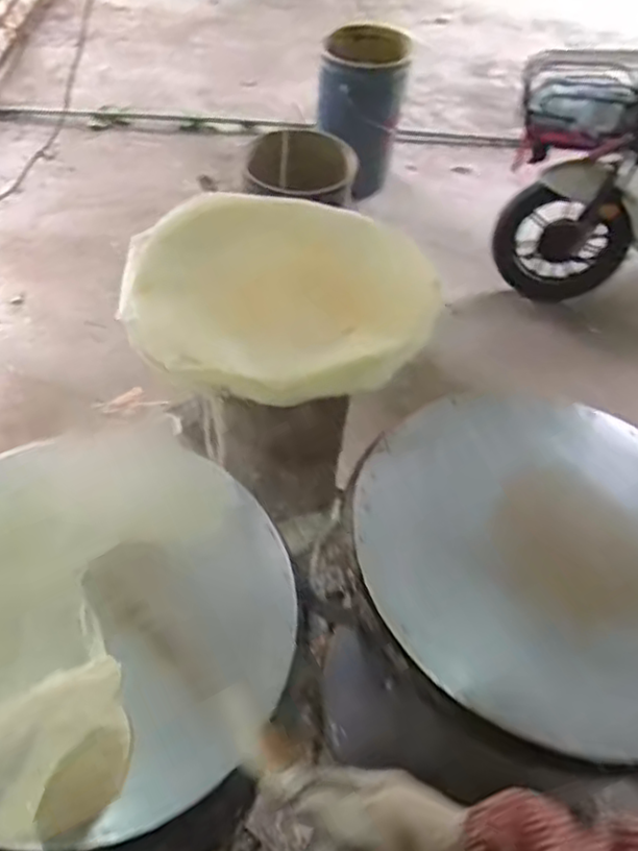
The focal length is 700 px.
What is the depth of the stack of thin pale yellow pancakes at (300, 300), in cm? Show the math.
Endpoints: (125, 261), (432, 330)
True span ≈ 38.3 cm
Span in pixels = sqrt((432 - 125)^2 + (330 - 261)^2) = 315 px
Depth = focal length * true span / span in pixels = 700 * 38.3 / 315 = 85.1 cm
